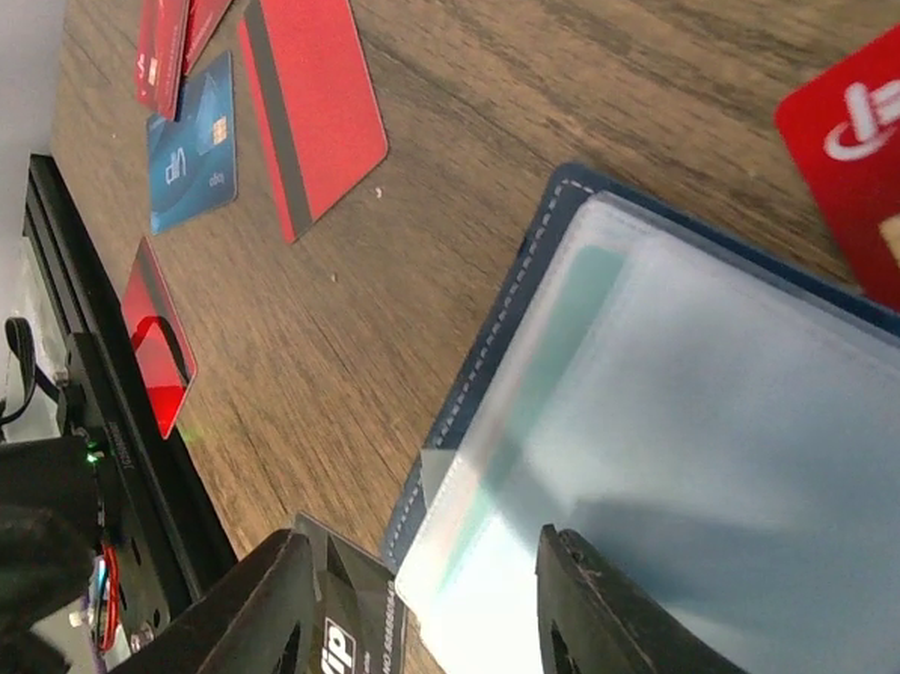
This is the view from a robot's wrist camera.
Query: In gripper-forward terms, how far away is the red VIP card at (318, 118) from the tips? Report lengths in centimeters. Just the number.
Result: 11.1
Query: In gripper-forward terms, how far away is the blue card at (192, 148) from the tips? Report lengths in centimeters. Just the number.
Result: 17.5
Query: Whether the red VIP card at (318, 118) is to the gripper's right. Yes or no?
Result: no
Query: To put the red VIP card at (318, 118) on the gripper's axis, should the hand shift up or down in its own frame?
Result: up
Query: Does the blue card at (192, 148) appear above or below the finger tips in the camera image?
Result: above
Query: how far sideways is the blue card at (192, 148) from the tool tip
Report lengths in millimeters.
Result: left by 93
